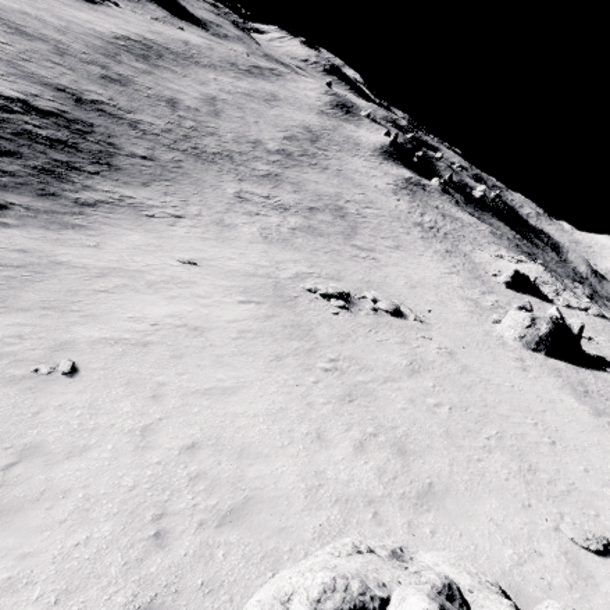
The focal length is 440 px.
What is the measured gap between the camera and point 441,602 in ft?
17.4

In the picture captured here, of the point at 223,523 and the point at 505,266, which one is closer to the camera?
the point at 223,523

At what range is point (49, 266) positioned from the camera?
678 inches

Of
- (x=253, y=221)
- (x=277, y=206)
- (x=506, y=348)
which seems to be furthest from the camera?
(x=277, y=206)

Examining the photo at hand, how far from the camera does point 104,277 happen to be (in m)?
17.9

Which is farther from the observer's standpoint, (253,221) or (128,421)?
(253,221)

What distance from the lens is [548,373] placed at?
21576 millimetres

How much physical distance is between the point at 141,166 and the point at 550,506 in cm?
3368

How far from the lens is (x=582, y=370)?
2402cm

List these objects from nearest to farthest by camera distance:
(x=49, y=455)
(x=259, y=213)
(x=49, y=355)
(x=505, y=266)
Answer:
(x=49, y=455)
(x=49, y=355)
(x=259, y=213)
(x=505, y=266)

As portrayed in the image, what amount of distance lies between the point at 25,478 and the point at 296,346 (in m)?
9.60

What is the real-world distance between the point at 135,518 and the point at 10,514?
189 cm

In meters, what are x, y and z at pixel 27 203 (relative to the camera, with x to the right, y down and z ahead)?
(-12.55, -4.71, 21.20)

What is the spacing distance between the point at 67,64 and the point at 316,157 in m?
33.6

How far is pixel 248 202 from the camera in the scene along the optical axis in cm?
3983

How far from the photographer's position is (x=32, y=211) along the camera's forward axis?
68.2 feet

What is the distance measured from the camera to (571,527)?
10.3 m

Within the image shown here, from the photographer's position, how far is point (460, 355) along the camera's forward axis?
2080 centimetres

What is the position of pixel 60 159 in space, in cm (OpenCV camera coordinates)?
(-1460, -890, 2766)

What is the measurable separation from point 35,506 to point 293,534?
14.6ft

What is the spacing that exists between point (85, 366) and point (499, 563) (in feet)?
35.3

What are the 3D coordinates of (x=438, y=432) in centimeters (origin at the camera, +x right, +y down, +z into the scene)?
(404, 378, 1328)

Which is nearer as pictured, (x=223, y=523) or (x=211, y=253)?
(x=223, y=523)
